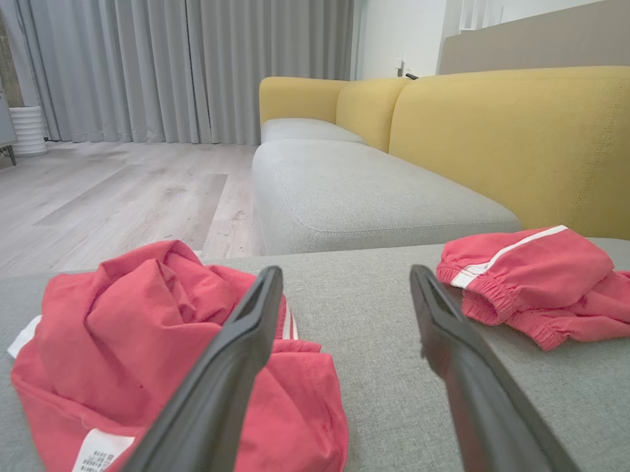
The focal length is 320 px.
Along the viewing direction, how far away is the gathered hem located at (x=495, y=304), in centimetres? Maybe 23.3 cm.
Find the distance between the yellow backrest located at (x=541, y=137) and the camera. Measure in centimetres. Maybe 71.4 cm.
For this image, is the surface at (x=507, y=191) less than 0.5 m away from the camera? no
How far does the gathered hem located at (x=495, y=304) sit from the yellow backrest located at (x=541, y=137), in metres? Straight line: 0.687 m.
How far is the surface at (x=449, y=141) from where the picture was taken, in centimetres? That's 109.5 cm.
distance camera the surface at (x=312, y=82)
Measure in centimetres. 268.3 cm from the camera.
